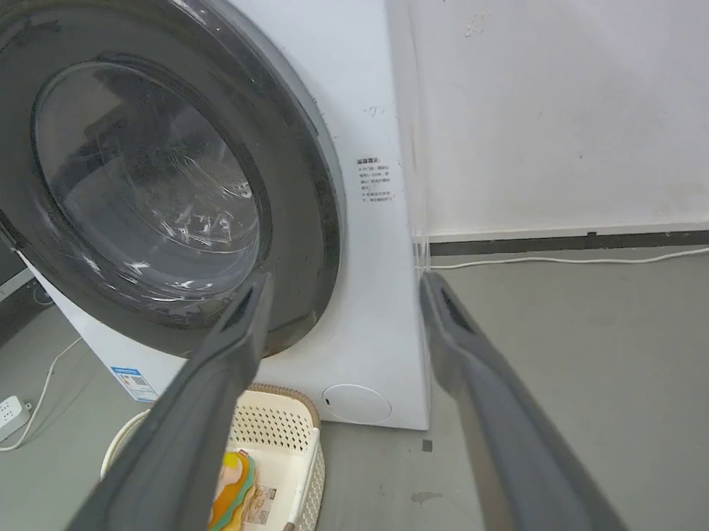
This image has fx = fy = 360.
the surface at (648, 141) to the surface at (555, 411) depth separation: 0.149 metres
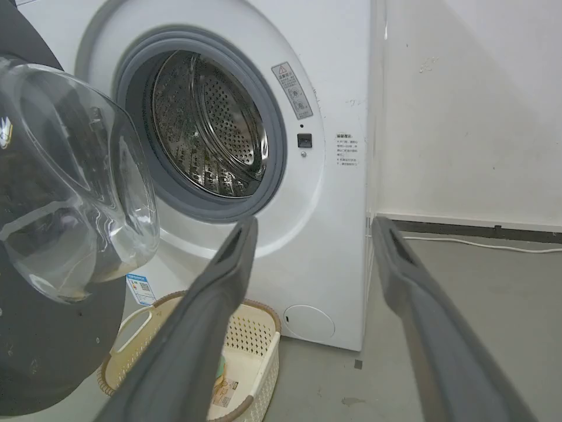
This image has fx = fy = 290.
the surface at (316, 180) to the surface at (34, 382) depth separation: 0.195 metres
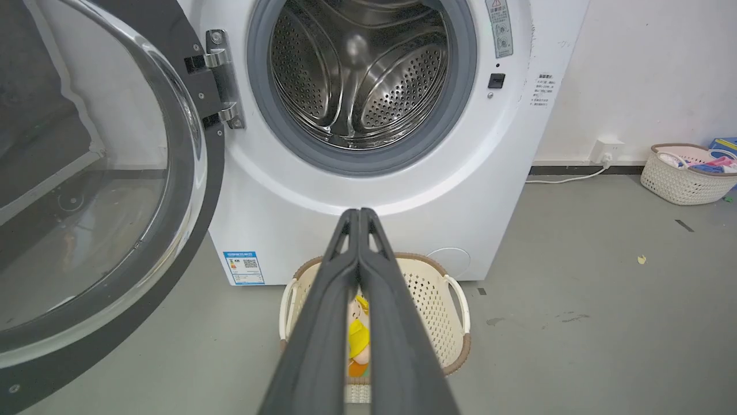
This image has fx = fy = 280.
the surface at (314, 146) to the surface at (546, 22) depth separation: 0.131 metres
